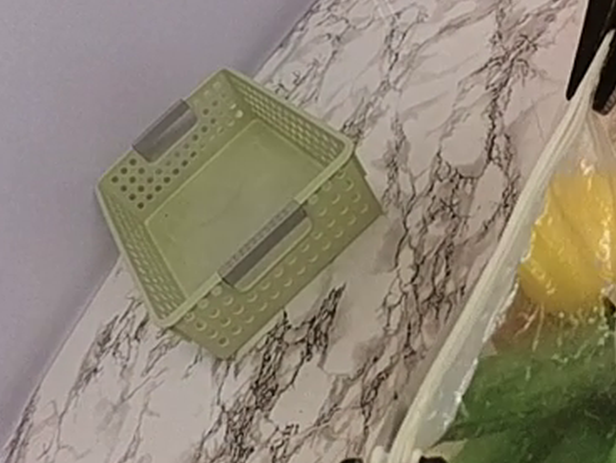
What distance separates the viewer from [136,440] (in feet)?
1.56

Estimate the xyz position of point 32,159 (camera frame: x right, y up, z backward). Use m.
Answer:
(-0.314, 0.075, -0.586)

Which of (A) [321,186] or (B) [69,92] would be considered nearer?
(A) [321,186]

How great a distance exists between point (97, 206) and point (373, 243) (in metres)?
0.36

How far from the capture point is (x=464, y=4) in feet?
2.04

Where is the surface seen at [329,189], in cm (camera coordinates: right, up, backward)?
(1.7, 3.2, -43.6)

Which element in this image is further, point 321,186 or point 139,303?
point 139,303

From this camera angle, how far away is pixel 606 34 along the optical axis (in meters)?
0.14

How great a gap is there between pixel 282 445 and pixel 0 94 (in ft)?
1.51

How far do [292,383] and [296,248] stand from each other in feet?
0.35

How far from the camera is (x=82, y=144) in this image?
627 mm

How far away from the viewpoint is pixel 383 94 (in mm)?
591

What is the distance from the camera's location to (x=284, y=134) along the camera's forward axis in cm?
61.0

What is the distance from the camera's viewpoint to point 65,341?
2.039ft

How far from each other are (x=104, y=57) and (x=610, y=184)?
617 mm

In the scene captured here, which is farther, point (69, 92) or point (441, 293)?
point (69, 92)

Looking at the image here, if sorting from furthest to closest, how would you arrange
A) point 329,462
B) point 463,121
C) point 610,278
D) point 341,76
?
1. point 341,76
2. point 463,121
3. point 329,462
4. point 610,278

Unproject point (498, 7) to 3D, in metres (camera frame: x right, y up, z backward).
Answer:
(0.215, 0.258, -0.586)

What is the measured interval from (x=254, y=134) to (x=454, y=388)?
579 millimetres

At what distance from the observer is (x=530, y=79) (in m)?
0.49

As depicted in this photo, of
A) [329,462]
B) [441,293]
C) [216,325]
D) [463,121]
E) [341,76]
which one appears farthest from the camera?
[341,76]

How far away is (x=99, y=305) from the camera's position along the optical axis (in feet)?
2.05

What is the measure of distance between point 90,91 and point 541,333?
0.62 metres
